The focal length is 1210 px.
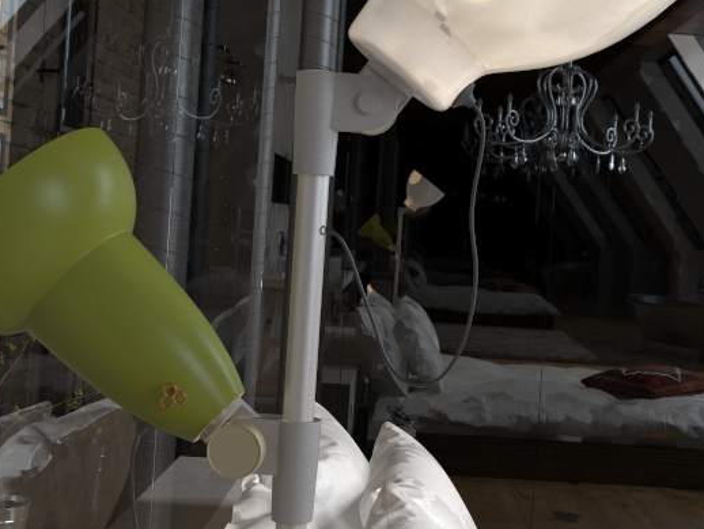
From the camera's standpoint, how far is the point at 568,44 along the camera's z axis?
835 millimetres

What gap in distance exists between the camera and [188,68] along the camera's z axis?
2251 millimetres

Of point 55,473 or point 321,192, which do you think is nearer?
point 321,192

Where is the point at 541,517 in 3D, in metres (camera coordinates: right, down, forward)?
(0.71, 0.95, 4.48)

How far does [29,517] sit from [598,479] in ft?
10.8

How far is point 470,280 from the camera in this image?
4.46m

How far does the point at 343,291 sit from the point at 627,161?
116 centimetres

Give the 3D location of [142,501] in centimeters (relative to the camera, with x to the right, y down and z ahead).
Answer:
(-36, 40, 211)

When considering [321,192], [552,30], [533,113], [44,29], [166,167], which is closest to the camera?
[552,30]

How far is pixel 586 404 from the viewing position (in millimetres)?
4451

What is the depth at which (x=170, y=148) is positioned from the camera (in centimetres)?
214

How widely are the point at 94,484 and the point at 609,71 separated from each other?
3.12 metres

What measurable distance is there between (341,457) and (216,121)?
76cm

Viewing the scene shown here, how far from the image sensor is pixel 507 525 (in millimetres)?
4479

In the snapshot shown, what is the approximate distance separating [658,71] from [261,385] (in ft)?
6.16

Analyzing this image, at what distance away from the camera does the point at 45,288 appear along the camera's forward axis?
863 mm

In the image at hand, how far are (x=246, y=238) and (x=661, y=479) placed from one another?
209cm

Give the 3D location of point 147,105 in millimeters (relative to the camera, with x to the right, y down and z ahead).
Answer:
(-320, -251, 1940)

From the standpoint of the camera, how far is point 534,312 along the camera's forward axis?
4.45 m

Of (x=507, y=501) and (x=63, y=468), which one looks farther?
(x=507, y=501)

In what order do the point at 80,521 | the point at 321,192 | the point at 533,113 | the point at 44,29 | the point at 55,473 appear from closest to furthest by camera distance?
1. the point at 321,192
2. the point at 44,29
3. the point at 55,473
4. the point at 80,521
5. the point at 533,113

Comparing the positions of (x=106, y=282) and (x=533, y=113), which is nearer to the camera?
(x=106, y=282)

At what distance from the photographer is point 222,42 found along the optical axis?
2605 mm
